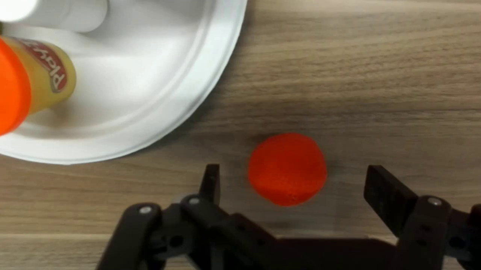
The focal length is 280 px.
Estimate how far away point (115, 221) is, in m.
0.20
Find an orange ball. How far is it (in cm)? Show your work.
Position in the image: (288, 168)
Edges: (255, 190), (319, 148)
Size in the image = sqrt((319 - 255)^2 + (190 - 148)^2) = 77 px
Physical size: about 4.3 cm
Distance from the camera = focal length * physical size / size in the image = 280 * 4.3 / 77 = 15.6 cm
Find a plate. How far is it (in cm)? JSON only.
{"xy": [150, 71], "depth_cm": 16.6}
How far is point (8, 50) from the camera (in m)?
0.12
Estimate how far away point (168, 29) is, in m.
0.16
